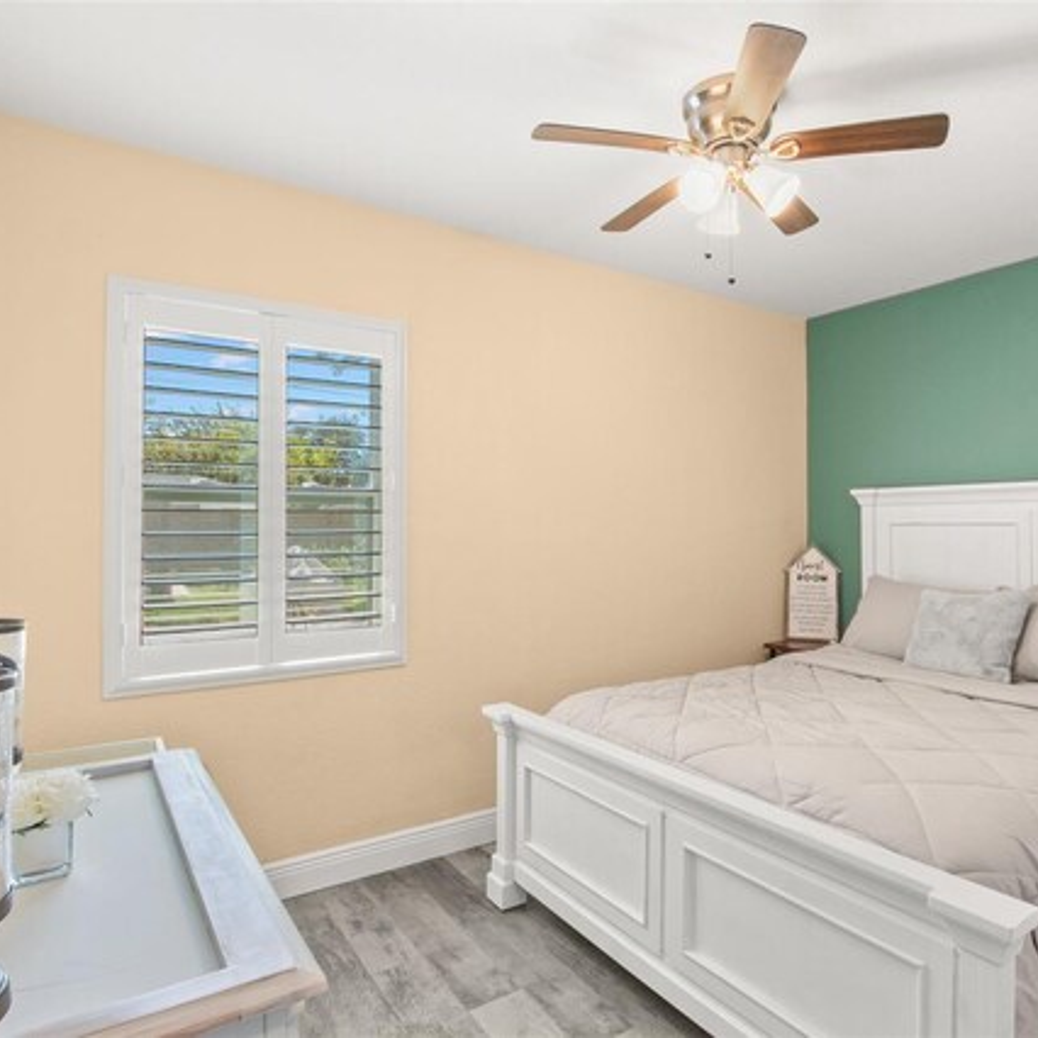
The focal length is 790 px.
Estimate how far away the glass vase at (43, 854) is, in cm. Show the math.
Edge pixels: (44, 822), (44, 881)
Real size: about 10.4 cm
Size in pixels = 881 - 822 = 59 px
Distance from the camera = focal length * real size / size in pixels = 790 * 10.4 / 59 = 139.3 cm
